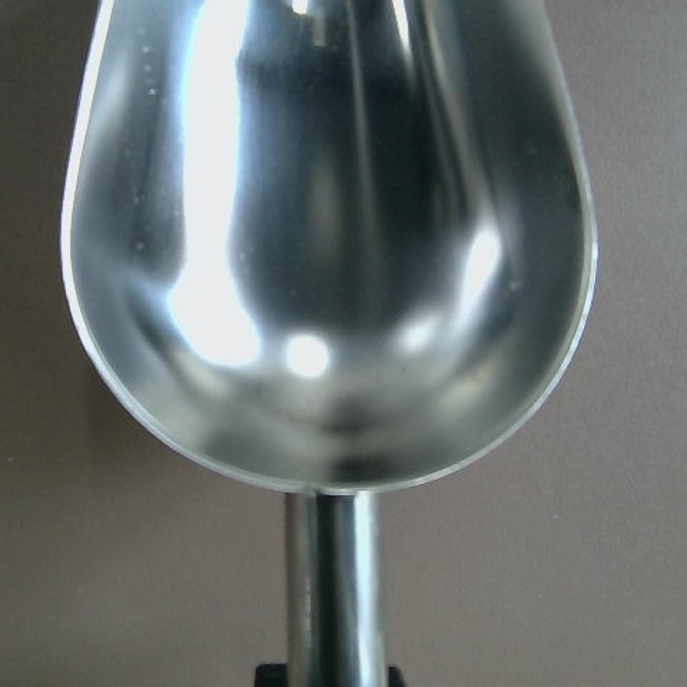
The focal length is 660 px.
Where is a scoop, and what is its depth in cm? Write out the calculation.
Location: (331, 235)
Opposite edges: (83, 343), (576, 343)
Apparent size = 576 - 83 = 493 px
True size: about 10.7 cm
Distance = focal length * true size / apparent size = 660 * 10.7 / 493 = 14.3 cm
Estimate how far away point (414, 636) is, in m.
0.183
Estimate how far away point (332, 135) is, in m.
0.143
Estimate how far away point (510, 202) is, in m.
0.144
